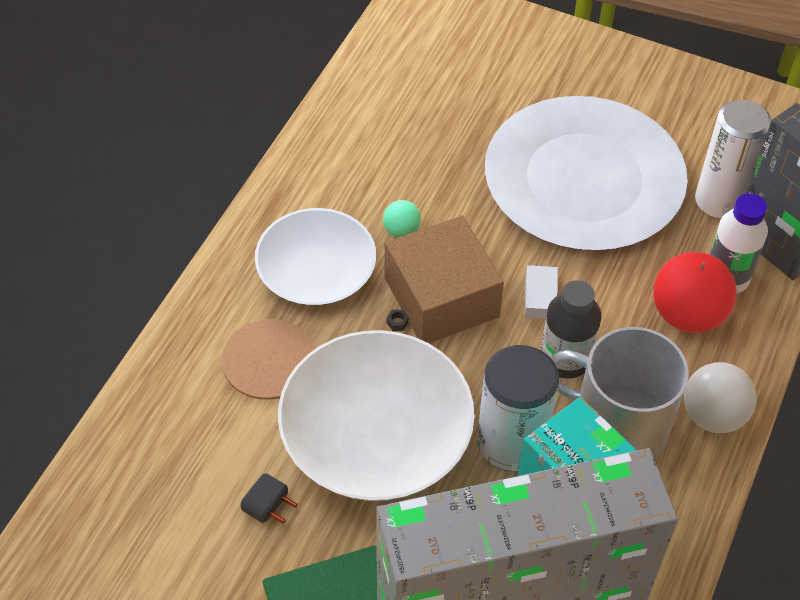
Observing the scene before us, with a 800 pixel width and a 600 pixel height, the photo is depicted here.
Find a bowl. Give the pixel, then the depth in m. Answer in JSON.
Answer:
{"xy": [315, 256], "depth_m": 1.437}

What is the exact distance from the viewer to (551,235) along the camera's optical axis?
4.738ft

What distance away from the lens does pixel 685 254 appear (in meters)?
1.367

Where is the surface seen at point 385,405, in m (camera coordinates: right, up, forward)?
(-0.014, -0.102, 1.334)

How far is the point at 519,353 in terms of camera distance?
1229mm

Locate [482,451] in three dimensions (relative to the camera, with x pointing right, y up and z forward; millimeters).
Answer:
(77, -142, 1298)

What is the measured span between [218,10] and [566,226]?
1682 millimetres

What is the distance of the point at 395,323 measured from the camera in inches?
54.42

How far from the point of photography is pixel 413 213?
1.432 m

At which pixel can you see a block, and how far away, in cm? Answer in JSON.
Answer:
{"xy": [539, 290], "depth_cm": 139.8}

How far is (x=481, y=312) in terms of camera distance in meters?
1.377

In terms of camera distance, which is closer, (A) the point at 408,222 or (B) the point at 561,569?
(B) the point at 561,569

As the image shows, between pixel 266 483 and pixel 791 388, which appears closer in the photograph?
pixel 266 483

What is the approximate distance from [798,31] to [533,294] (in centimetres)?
110.9

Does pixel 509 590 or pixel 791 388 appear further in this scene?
pixel 791 388

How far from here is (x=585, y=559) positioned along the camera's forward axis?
3.116 feet

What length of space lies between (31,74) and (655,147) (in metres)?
1.698

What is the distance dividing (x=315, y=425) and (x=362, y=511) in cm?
9.6

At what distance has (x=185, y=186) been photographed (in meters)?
2.666
